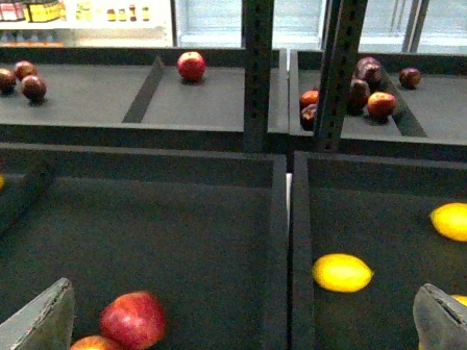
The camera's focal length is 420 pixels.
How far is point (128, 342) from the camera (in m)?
0.513
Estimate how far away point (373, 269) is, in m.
0.668
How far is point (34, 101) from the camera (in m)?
1.361
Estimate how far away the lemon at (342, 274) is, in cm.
64.6
